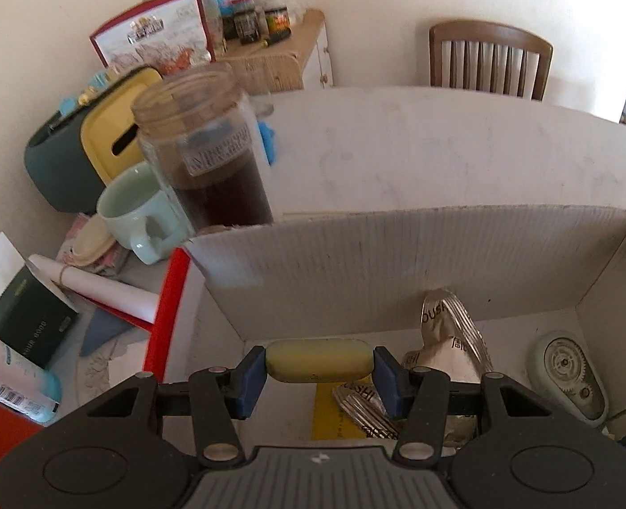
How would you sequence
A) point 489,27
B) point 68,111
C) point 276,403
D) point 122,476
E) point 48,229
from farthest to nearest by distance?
point 489,27 > point 48,229 > point 68,111 > point 276,403 > point 122,476

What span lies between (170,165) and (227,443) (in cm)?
13.5

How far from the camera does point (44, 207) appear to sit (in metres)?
0.372

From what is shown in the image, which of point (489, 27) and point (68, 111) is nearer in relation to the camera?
point (68, 111)

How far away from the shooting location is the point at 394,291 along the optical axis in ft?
0.646

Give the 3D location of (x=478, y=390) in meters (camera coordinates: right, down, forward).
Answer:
(0.049, 0.040, 0.084)

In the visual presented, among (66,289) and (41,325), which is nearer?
(41,325)

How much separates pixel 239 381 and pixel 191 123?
116 millimetres

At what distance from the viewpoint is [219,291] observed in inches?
7.70

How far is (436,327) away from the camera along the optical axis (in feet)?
0.587

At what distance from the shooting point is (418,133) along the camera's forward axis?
1.304 feet

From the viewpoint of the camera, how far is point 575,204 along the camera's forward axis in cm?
28.8

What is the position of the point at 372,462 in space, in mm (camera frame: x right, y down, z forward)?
(11, 40, 55)

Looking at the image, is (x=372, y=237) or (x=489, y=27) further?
(x=489, y=27)

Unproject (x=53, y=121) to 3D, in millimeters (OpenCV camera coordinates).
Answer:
(-325, -172, 300)

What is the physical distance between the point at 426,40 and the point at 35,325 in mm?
1237

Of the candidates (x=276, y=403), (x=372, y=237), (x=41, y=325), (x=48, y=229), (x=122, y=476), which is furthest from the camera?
(x=48, y=229)

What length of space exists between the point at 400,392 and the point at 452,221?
0.097 meters

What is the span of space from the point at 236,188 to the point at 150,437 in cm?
14.1

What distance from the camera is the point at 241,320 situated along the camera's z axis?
0.720ft

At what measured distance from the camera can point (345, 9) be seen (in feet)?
2.888

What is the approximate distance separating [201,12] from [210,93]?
37.7cm

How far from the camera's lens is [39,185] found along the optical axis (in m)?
0.318
